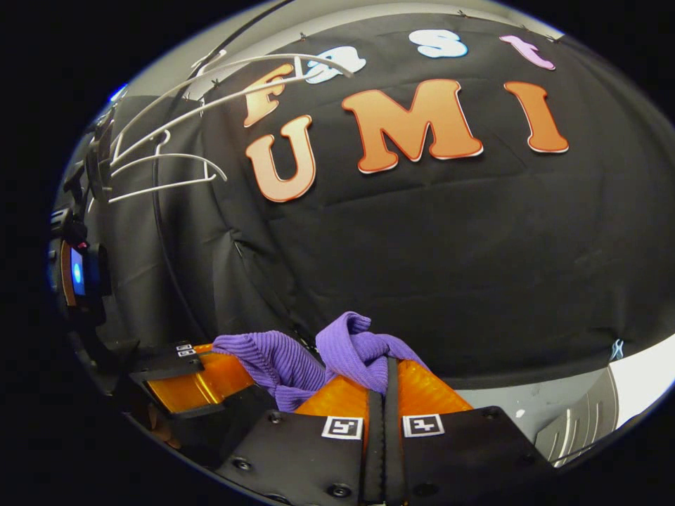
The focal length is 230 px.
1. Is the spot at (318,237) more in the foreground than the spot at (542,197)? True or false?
False
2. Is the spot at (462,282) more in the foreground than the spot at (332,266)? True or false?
True
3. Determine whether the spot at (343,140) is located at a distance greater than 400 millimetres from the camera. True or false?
True
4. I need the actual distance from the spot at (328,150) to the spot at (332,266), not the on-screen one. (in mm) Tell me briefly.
distance from the spot at (328,150) to the spot at (332,266) is roughly 456 millimetres
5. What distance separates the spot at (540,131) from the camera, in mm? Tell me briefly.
The depth of the spot at (540,131) is 373 millimetres.
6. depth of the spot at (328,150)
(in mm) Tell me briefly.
The camera sees the spot at (328,150) at a depth of 650 millimetres.
